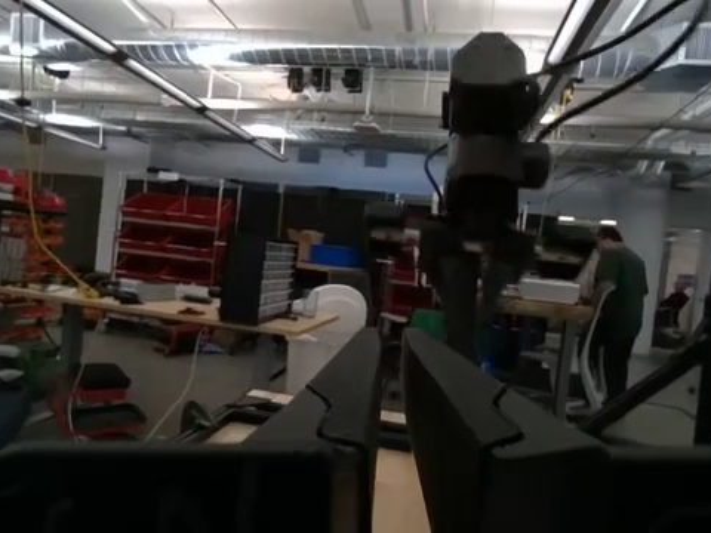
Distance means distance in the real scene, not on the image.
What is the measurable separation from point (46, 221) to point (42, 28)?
1.492 meters

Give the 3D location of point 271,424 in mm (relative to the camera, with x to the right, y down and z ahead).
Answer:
(-11, 21, 64)

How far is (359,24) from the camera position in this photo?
3209 mm

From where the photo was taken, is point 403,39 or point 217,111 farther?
point 217,111

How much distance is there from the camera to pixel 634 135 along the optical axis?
4078mm

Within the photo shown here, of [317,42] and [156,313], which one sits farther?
[317,42]

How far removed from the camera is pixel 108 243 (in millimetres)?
4581

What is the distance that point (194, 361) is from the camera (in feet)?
12.210

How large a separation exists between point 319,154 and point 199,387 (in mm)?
2564

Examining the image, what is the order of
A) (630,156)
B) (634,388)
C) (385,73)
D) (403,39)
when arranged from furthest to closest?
(630,156) → (385,73) → (403,39) → (634,388)

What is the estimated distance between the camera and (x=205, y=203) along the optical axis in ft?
14.379

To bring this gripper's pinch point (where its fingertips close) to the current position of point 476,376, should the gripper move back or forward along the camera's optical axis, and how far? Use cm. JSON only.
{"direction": "back", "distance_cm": 3.1}

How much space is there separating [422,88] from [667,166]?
2541 millimetres

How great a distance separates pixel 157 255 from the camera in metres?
4.247

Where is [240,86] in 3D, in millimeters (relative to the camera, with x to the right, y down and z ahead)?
(-1004, -1573, 4193)

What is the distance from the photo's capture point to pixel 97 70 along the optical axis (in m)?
4.169

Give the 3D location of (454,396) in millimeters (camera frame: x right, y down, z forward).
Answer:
(15, 20, 73)

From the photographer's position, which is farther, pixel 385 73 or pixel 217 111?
pixel 217 111

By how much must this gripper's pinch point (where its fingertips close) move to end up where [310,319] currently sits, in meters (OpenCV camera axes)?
(-0.232, 0.238, 2.248)

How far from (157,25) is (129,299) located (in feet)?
7.227

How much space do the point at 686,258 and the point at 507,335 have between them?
2.899 meters

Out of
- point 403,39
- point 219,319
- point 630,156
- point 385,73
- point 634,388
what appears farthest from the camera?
point 630,156

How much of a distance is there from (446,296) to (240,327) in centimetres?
175.4

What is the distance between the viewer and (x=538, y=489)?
1.86 inches

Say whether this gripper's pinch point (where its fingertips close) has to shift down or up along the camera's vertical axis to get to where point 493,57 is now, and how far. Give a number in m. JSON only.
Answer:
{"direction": "up", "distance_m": 0.182}

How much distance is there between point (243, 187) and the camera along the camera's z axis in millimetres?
4401

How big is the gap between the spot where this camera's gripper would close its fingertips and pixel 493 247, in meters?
0.284
